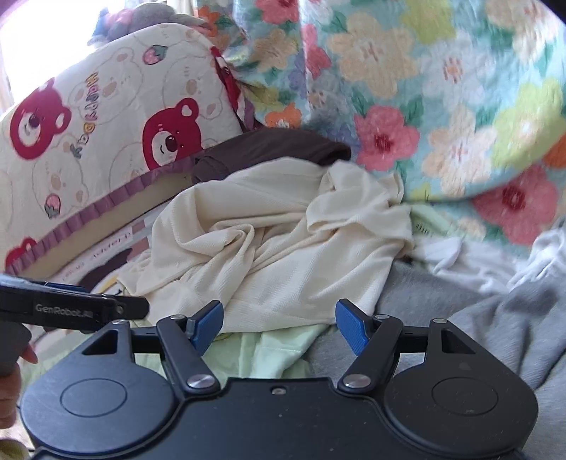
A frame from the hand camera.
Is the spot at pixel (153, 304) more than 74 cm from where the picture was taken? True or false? false
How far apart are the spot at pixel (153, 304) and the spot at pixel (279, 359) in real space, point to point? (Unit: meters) 0.218
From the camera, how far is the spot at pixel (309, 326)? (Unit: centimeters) 30.9
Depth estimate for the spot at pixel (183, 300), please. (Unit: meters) 0.331
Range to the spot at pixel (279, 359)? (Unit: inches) 11.1
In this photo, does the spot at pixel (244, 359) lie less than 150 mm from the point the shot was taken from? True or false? false
